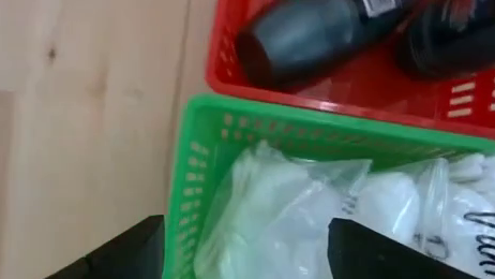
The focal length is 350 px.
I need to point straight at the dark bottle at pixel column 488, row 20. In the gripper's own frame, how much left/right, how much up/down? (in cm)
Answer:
9.9 centimeters right and 6.3 centimeters up
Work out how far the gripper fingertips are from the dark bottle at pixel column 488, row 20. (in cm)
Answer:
approximately 12.9 centimeters
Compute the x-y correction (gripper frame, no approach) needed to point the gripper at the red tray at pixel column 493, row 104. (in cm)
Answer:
13.1 centimeters right and 2.5 centimeters up
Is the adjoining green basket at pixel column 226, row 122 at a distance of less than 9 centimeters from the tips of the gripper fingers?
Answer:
yes
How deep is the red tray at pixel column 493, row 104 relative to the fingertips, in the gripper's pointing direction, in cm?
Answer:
approximately 7.9 centimeters
